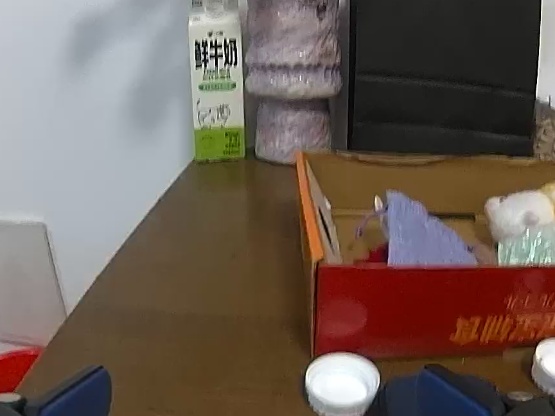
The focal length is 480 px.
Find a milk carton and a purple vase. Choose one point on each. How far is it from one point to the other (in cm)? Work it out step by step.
Milk carton: at (213, 25), depth ~ 59.5 cm
Purple vase: at (292, 51), depth ~ 57.1 cm
Gap in the image plane ~ 11.6 cm
Depth gap = 59.5 - 57.1 = 2.4 cm
Straight-line distance = sqrt(gap in the image plane**2 + depth gap**2) = sqrt(11.6**2 + 2.4**2) = 11.8 cm
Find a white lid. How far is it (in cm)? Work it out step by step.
Pixel: (342, 384)
Opposite edges: (305, 387), (378, 387)
Span in the image = 378 - 305 = 73 px
True span ~ 4.0 cm
Depth = focal length * true span / span in the image = 480 * 4.0 / 73 = 26.3 cm
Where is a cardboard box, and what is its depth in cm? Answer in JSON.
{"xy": [367, 309], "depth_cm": 27.0}
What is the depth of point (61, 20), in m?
0.70
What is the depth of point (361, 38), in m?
0.56
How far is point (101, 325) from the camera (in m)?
0.33
